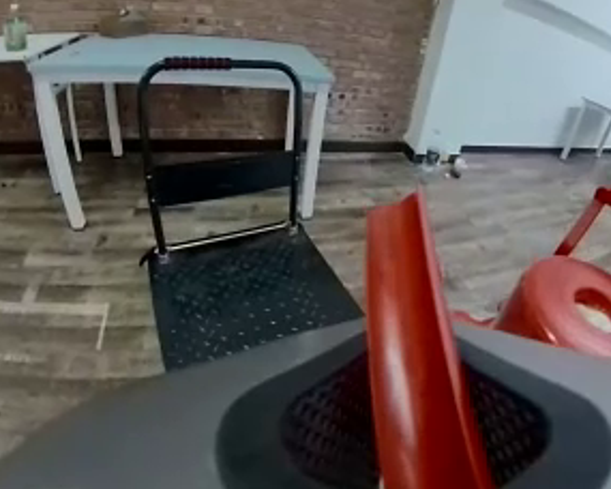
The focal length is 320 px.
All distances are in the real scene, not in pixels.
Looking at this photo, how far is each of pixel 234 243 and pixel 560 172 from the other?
2915 mm

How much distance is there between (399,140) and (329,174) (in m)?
0.732

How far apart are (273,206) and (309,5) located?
119.5cm

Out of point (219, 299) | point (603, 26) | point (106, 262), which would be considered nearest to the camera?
point (219, 299)

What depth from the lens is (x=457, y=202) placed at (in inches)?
73.95

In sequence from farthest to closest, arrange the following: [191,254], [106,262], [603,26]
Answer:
[603,26], [106,262], [191,254]

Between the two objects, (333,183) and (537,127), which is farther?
(537,127)

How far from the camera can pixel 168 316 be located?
0.994 metres

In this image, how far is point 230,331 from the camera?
979 millimetres

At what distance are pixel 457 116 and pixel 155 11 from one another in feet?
6.853

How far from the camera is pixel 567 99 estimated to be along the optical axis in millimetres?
2302

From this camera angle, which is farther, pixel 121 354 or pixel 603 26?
pixel 603 26

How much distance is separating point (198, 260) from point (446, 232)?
48.17 inches

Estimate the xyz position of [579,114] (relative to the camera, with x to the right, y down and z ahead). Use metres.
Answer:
(2.714, -1.188, 2.271)

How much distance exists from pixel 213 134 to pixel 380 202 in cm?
114.3

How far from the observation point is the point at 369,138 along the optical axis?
7.384 ft

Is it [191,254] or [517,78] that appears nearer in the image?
[191,254]

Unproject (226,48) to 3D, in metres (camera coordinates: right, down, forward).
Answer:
(-0.430, -0.912, 1.401)

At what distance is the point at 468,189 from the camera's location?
2.002 m

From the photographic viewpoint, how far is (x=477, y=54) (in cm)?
171.9

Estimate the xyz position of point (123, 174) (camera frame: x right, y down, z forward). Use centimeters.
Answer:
(-106.0, -34.9, 181.6)

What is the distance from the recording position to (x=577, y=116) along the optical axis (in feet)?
7.540

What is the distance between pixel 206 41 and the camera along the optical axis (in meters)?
1.496
